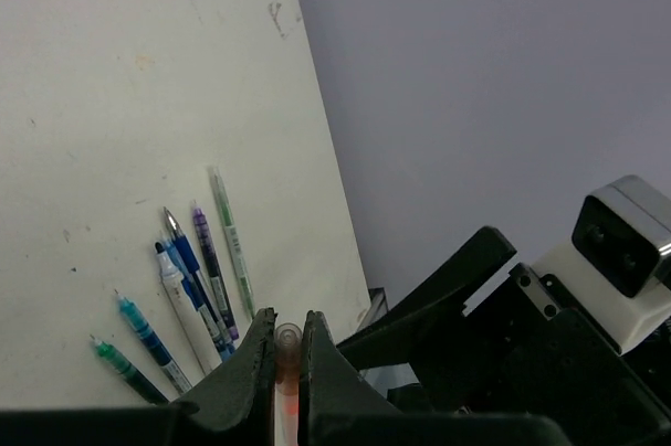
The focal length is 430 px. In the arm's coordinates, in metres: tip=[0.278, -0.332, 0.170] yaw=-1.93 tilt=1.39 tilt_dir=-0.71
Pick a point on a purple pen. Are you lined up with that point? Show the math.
Purple pen: at (198, 216)
Where the gripper would land if lowered straight down: (22, 341)
Gap right in the picture ~ 0.111 m
Gap up in the picture ~ 0.111 m
Picture right, in the arm's axes = (cos(yaw), sin(yaw)) = (cos(-1.93), sin(-1.93)) = (-0.352, -0.936)
Picture up, in the arm's axes = (-sin(yaw), cos(yaw)) = (0.936, -0.352)
Move = gap right * picture right + gap up * picture up = 0.111 * (-0.352, -0.936) + 0.111 * (0.936, -0.352) = (0.065, -0.143) m
Target = tip + move = (0.278, -0.332) + (0.065, -0.143) = (0.343, -0.475) m
Length of the move = sqrt(0.065**2 + (-0.143)**2) = 0.157 m
Lined up (within 0.02 m)? 0.157 >= 0.02, so no
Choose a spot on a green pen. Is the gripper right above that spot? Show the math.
Green pen: at (218, 186)
Where the gripper would land if lowered straight down: (22, 341)
Gap right in the picture ~ 0.132 m
Gap up in the picture ~ 0.149 m
Picture right, in the arm's axes = (cos(yaw), sin(yaw)) = (cos(-1.93), sin(-1.93)) = (-0.352, -0.936)
Picture up, in the arm's axes = (-sin(yaw), cos(yaw)) = (0.936, -0.352)
Move = gap right * picture right + gap up * picture up = 0.132 * (-0.352, -0.936) + 0.149 * (0.936, -0.352) = (0.093, -0.176) m
Target = tip + move = (0.278, -0.332) + (0.093, -0.176) = (0.371, -0.508) m
Length of the move = sqrt(0.093**2 + (-0.176)**2) = 0.199 m
Lined up (within 0.02 m)? 0.199 >= 0.02, so no
